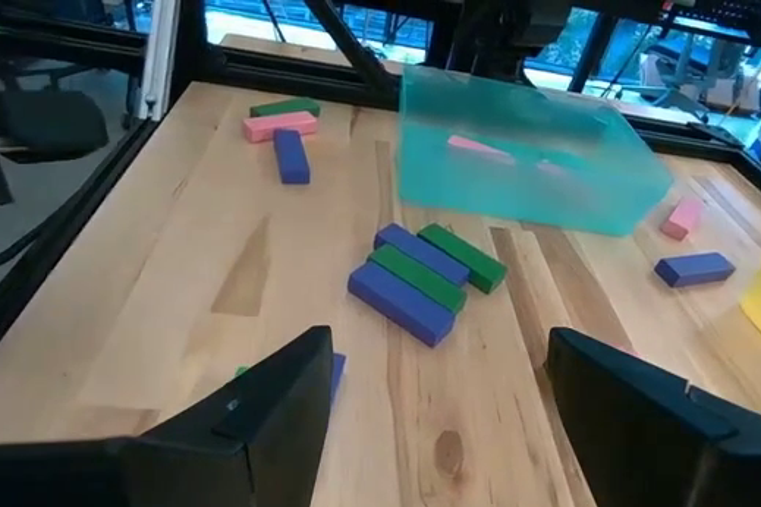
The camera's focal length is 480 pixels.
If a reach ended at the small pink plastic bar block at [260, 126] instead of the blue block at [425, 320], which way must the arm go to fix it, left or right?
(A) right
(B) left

A

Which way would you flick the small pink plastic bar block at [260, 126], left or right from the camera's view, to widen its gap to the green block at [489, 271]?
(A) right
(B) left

B

